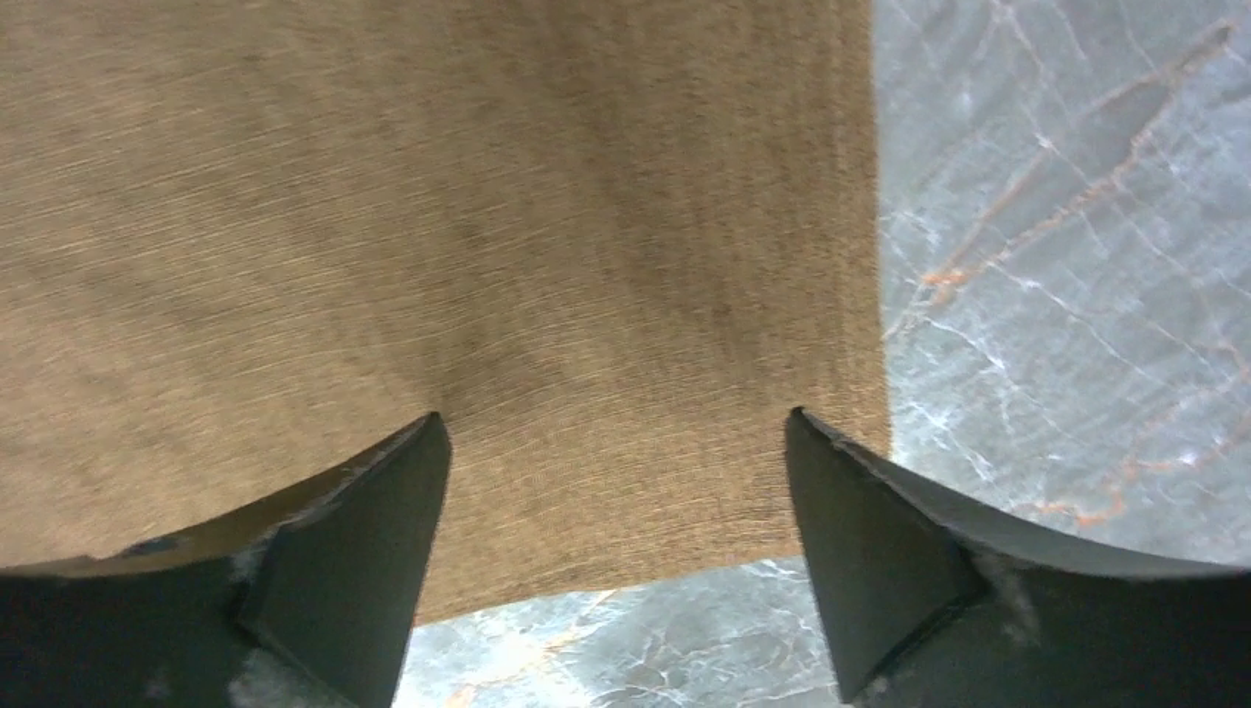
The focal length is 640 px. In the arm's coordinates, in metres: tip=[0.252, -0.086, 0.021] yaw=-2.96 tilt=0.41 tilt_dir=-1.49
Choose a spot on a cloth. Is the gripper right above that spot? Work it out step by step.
Cloth: pixel (375, 213)
Spot straight below the gripper: (613, 387)
Offset right in the picture: about -0.053 m
Offset up in the picture: about 0.047 m
Picture right, in the arm's axes = (cos(yaw), sin(yaw)) = (cos(-2.96), sin(-2.96)) = (-0.984, -0.181)
Picture up, in the arm's axes = (-sin(yaw), cos(yaw)) = (0.181, -0.984)
Move = offset right * picture right + offset up * picture up = -0.053 * (-0.984, -0.181) + 0.047 * (0.181, -0.984) = (0.061, -0.037) m
Goal = tip + move = (0.252, -0.086) + (0.061, -0.037) = (0.313, -0.123) m
Distance to move = sqrt(0.061^2 + (-0.037)^2) = 0.071 m
Lined up (within 0.02 m)? 0.071 >= 0.02, so no
